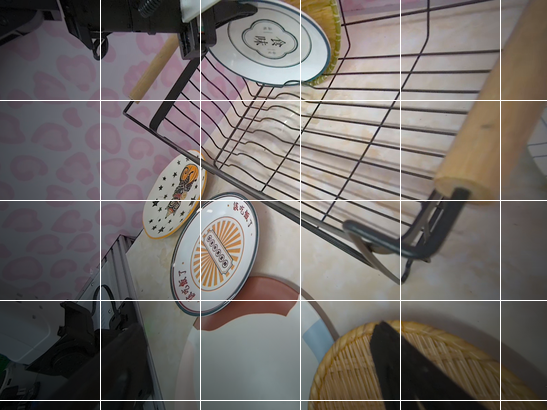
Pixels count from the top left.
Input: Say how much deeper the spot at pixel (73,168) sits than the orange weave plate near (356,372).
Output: 27.9 cm, approximately.
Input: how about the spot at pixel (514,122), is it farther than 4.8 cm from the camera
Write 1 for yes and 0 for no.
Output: 1
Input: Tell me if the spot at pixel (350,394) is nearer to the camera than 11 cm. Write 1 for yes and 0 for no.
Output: 0
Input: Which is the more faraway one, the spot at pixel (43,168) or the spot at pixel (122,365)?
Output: That's the spot at pixel (43,168).
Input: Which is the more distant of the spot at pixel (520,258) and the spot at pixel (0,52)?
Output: I'd go with the spot at pixel (0,52).
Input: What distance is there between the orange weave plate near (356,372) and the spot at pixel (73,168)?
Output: Roughly 65.2 cm in a straight line.
